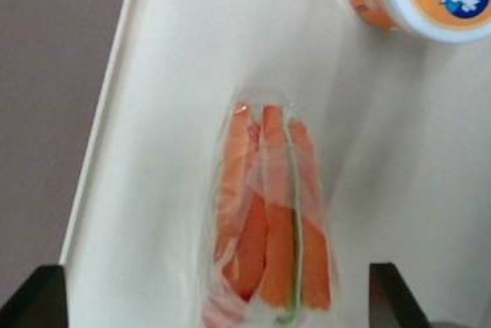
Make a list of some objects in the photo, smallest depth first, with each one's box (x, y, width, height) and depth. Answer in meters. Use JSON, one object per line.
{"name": "bagged crab stick", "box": [260, 106, 38, 203], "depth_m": 0.185}
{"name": "bagged crab stick", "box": [289, 120, 41, 189], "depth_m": 0.194}
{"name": "bagged crab stick", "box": [214, 103, 52, 198], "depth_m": 0.198}

